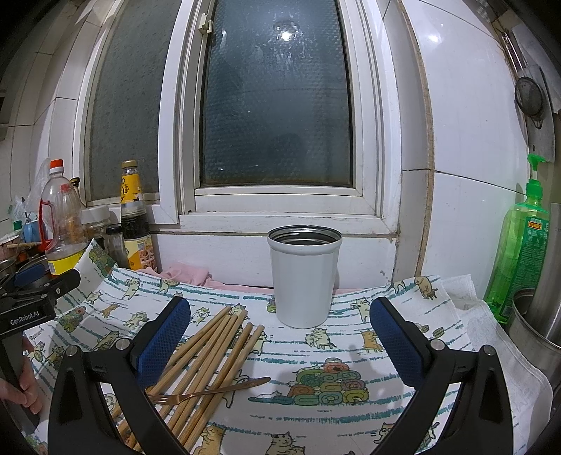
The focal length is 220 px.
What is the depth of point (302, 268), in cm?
22.9
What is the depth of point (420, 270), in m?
0.25
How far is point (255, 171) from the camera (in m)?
0.43
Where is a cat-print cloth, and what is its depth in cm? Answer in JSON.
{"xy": [336, 394], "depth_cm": 15.7}
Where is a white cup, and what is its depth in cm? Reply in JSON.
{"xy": [304, 253], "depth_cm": 22.2}
